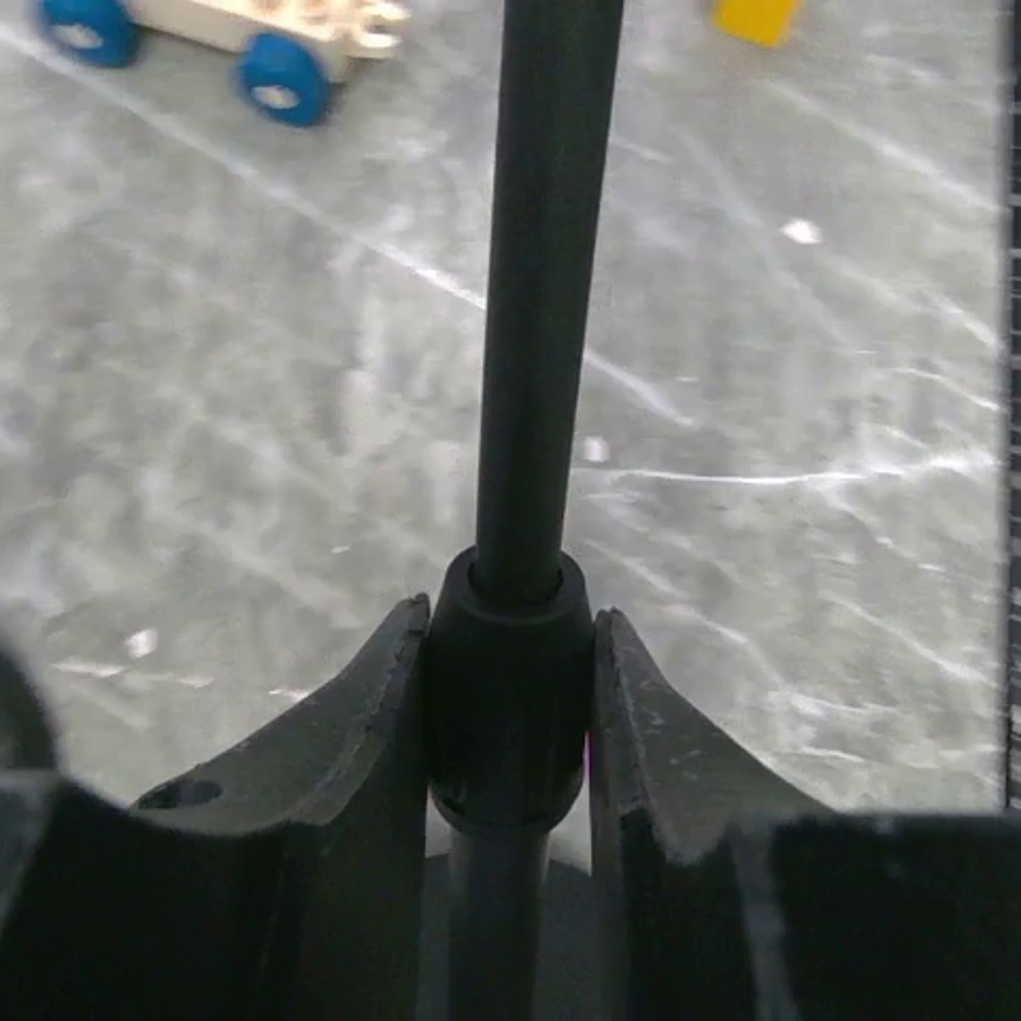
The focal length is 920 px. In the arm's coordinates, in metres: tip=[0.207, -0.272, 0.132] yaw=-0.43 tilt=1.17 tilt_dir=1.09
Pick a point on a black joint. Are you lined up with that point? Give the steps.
Black joint: pixel (509, 654)
Spot straight below the gripper: (523, 623)
Error right in the picture ≈ -0.004 m
Error up in the picture ≈ -0.008 m
Picture right, in the arm's axes = (cos(yaw), sin(yaw)) = (cos(-0.43), sin(-0.43)) = (0.909, -0.417)
Picture up, in the arm's axes = (-sin(yaw), cos(yaw)) = (0.417, 0.909)
Move = error right × picture right + error up × picture up = -0.004 × (0.909, -0.417) + (-0.008) × (0.417, 0.909) = (-0.007, -0.006) m
New position = tip + move = (0.207, -0.272) + (-0.007, -0.006) = (0.200, -0.278) m
Length of the move = √((-0.007)² + (-0.006)²) = 0.009 m
Lined up (within 0.02 m)? 0.009 < 0.02, so yes
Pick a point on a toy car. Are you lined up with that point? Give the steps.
Toy car: pixel (296, 41)
Spot straight below the gripper: (523, 623)
Error right in the picture ≈ -0.067 m
Error up in the picture ≈ 0.190 m
Picture right, in the arm's axes = (cos(yaw), sin(yaw)) = (cos(-0.43), sin(-0.43)) = (0.909, -0.417)
Picture up, in the arm's axes = (-sin(yaw), cos(yaw)) = (0.417, 0.909)
Move = error right × picture right + error up × picture up = -0.067 × (0.909, -0.417) + 0.190 × (0.417, 0.909) = (0.018, 0.201) m
New position = tip + move = (0.207, -0.272) + (0.018, 0.201) = (0.225, -0.071) m
Length of the move = √(0.018² + 0.201²) = 0.202 m
Lined up (within 0.02 m)? 0.202 ≥ 0.02, so no
